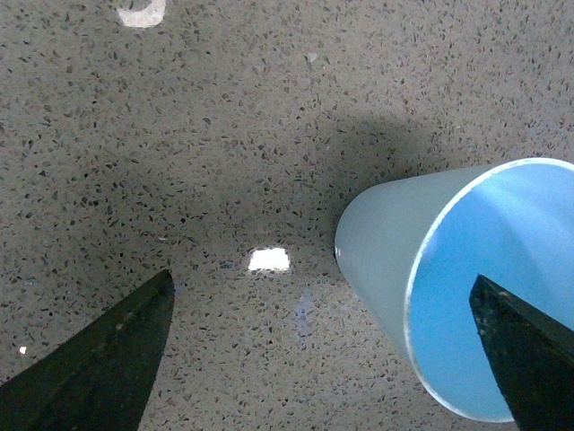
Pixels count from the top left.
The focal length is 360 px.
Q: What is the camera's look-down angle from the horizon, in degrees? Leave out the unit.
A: 75
